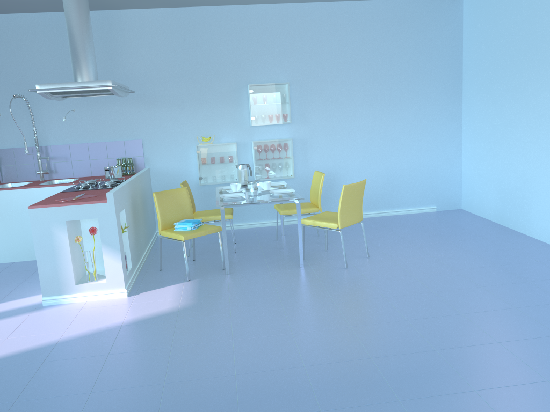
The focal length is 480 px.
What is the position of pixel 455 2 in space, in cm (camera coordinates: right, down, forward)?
(208, -234, 549)

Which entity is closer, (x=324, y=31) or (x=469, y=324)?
(x=469, y=324)

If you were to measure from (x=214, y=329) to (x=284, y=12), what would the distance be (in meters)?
3.77

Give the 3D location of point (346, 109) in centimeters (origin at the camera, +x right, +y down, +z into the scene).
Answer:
(83, -112, 555)

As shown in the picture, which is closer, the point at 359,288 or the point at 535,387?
the point at 535,387

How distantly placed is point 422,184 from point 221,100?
2.62 metres

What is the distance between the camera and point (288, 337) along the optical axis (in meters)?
2.77

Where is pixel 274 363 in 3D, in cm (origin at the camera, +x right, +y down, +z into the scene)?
(0, 82, 248)

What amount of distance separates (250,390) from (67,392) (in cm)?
91

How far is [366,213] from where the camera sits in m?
5.79

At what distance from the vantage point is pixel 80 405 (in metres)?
2.22

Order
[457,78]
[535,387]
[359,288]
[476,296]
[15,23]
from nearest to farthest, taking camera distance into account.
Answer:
[535,387] < [476,296] < [359,288] < [15,23] < [457,78]

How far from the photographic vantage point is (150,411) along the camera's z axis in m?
2.14

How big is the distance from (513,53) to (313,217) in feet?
8.32

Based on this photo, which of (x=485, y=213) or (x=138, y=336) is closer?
(x=138, y=336)

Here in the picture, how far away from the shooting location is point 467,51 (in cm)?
549

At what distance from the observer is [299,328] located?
288 cm

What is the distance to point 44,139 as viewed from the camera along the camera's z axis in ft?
17.1

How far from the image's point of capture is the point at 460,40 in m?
5.57

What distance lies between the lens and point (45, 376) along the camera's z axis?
2.51m

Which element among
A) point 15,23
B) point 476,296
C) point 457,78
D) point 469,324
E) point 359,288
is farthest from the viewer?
point 457,78

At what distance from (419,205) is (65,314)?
418cm

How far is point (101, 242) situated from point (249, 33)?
9.77ft
